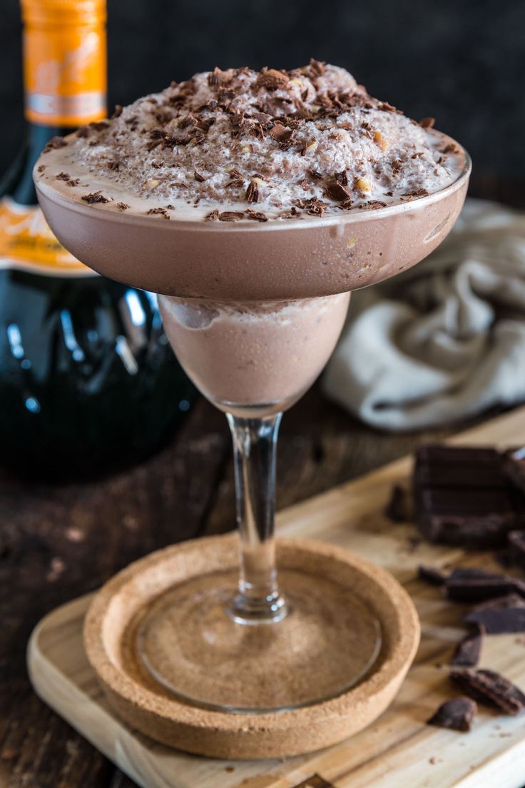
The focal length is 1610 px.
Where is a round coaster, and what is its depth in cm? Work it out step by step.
Position in the image: (245, 727)
Edge pixels: (86, 652), (415, 652)
Span in pixels = 415 - 86 = 329 px
True span ≈ 9.6 cm
Depth = focal length · true span / span in pixels = 1610 · 9.6 / 329 = 47.0 cm
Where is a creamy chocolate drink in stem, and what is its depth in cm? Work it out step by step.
Position in the image: (257, 320)
Edge pixels: (247, 69), (257, 707)
Span in pixels = √((257 - 247)² + (707 - 69)²) = 638 px
True span ≈ 16.9 cm
Depth = focal length · true span / span in pixels = 1610 · 16.9 / 638 = 42.6 cm
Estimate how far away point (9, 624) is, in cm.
52.1
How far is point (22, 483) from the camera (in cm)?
60.9
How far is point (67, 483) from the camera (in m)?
0.61
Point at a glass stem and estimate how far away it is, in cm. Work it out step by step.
Position in the image: (257, 520)
Edge pixels: (253, 419), (258, 622)
Span in pixels = √((258 - 253)² + (622 - 419)²) = 203 px
True span ≈ 6.2 cm
Depth = focal length · true span / span in pixels = 1610 · 6.2 / 203 = 49.2 cm
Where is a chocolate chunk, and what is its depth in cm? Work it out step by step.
Position in the image: (455, 714)
Edge pixels: (426, 724), (477, 707)
Span in pixels = √((477 - 426)² + (724 - 707)²) = 54 px
True span ≈ 1.5 cm
Depth = focal length · true span / span in pixels = 1610 · 1.5 / 54 = 44.7 cm
